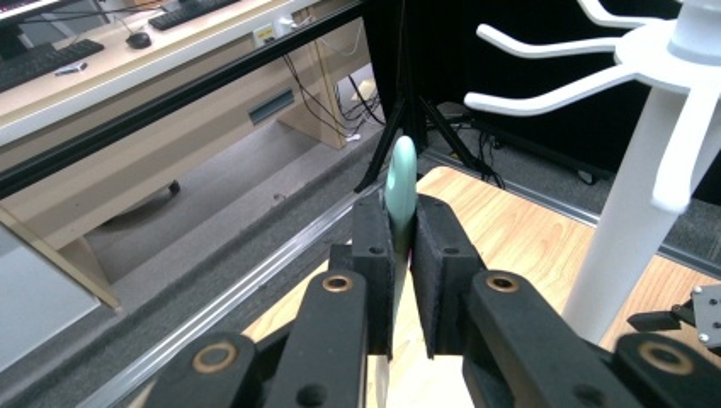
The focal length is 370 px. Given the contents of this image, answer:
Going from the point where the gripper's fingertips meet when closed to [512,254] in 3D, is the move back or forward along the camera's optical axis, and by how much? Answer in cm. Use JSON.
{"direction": "forward", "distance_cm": 42.3}

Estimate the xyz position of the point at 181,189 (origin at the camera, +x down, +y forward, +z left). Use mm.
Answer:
(-73, 1819, 889)

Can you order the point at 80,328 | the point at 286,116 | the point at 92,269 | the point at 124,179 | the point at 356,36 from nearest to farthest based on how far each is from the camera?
the point at 124,179 → the point at 80,328 → the point at 92,269 → the point at 356,36 → the point at 286,116

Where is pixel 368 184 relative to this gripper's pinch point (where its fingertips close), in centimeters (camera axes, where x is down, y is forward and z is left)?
(-9.1, 143.9, -2.1)

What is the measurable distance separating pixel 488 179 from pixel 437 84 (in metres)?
0.472

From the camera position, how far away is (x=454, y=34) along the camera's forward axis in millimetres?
1395

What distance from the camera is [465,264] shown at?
7.7cm

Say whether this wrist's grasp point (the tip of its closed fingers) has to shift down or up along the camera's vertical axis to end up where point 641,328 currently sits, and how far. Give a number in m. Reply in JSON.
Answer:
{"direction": "down", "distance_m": 0.123}

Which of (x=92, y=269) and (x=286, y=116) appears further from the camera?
(x=286, y=116)

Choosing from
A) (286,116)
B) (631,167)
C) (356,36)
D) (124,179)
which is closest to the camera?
(631,167)

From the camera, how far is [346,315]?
6.3 cm

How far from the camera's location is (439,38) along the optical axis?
1.463 m

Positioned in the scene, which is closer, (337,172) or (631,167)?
(631,167)

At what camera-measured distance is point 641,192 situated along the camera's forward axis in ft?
0.340

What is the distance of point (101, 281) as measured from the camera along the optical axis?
1365 mm

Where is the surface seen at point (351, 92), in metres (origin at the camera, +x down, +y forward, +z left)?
(-0.599, 1.980, 0.052)

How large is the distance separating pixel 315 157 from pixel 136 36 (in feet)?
2.847

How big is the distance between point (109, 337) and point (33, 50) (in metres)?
1.037

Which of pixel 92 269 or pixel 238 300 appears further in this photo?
pixel 92 269

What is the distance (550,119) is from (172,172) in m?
1.378

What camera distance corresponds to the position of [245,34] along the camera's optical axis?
125.7 cm

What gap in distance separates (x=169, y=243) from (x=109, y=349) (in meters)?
0.456

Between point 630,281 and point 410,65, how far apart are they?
4.405ft

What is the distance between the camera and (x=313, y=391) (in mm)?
50

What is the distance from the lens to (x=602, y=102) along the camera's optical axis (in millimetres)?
1154

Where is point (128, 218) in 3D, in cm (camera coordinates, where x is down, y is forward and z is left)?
(6.7, 172.6, 109.4)

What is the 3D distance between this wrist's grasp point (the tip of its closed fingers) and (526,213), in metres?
0.535
